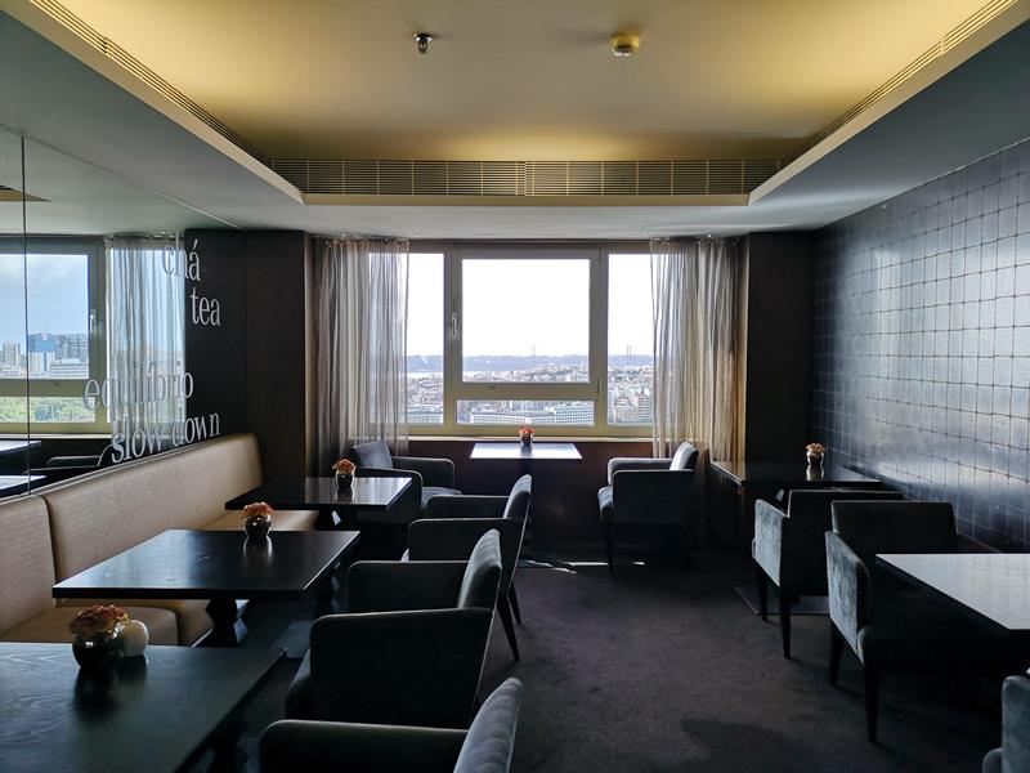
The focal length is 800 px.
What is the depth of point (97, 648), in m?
1.728
